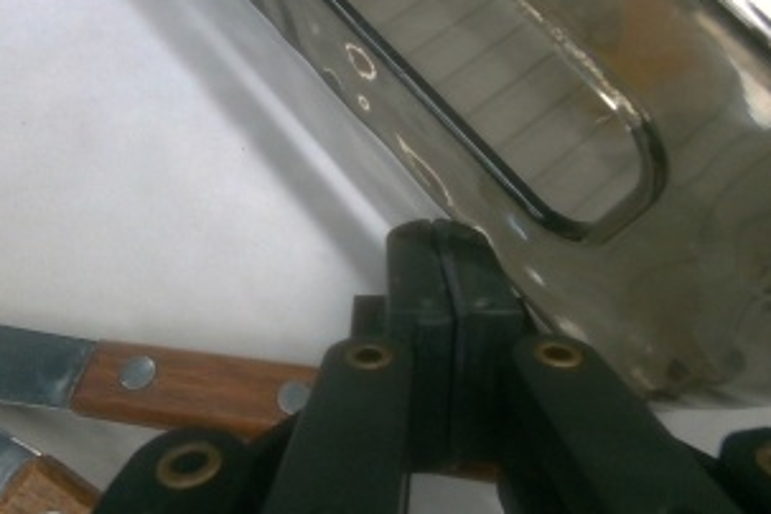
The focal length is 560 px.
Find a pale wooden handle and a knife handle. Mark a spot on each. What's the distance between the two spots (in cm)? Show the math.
Pale wooden handle: at (47, 489), depth ≈ 8.7 cm
Knife handle: at (212, 390), depth ≈ 9.3 cm
Difference across the image ≈ 2.8 cm
Depth difference = 9.3 − 8.7 = 0.6 cm
Straight-line distance = √(difference across the image² + depth difference²) = √(2.8² + 0.6²) = 2.9 cm
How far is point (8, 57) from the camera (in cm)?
12.7
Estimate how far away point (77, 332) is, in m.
0.11
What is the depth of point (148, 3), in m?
0.13
